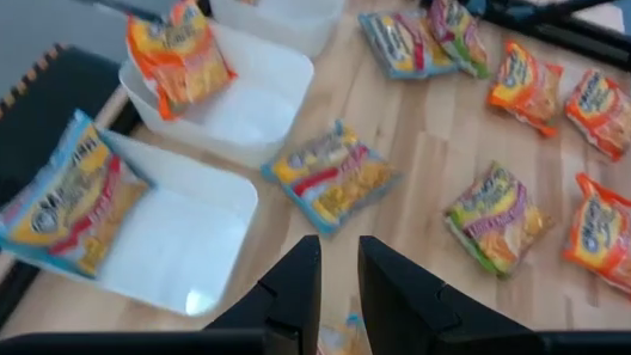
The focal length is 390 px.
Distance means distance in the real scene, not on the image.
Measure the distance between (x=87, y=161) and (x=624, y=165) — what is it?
28.89 inches

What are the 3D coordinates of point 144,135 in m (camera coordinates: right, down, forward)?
(-0.218, -0.053, 0.486)

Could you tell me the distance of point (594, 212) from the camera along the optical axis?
510 mm

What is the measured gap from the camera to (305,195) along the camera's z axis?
452mm

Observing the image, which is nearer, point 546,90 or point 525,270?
point 525,270

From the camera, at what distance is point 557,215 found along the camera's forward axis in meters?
0.540

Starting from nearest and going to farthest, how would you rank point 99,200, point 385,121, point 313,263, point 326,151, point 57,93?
point 313,263
point 99,200
point 326,151
point 385,121
point 57,93

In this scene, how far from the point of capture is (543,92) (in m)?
0.606

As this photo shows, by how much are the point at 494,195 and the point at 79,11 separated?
1803 millimetres

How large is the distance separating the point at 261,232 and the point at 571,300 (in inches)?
15.46

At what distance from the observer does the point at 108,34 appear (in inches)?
62.00

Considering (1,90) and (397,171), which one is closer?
(397,171)

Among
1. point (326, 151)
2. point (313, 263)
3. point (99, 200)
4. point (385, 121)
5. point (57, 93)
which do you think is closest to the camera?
point (313, 263)

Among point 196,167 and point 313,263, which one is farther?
point 196,167

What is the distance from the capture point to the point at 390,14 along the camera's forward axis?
637 millimetres

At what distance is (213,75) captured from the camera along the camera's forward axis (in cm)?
49.4

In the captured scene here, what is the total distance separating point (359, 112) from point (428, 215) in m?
0.176

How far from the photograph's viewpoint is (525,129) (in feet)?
1.992

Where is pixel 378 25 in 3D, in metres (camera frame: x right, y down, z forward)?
(0.098, -0.239, 0.619)

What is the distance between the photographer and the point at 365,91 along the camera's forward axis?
1.929 feet

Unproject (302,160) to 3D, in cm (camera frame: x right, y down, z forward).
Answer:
(-1.6, -2.0, 46.7)

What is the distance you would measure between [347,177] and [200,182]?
0.167 metres

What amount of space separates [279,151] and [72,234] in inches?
9.28
